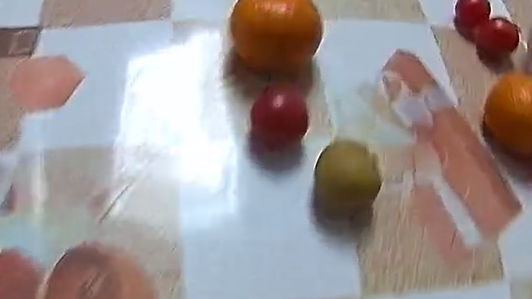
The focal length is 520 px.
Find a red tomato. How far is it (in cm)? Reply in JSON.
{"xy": [281, 120], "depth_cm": 18.7}
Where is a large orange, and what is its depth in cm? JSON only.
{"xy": [276, 22], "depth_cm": 19.0}
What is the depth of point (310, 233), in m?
0.188
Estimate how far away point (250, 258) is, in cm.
18.3
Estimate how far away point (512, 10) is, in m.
0.250
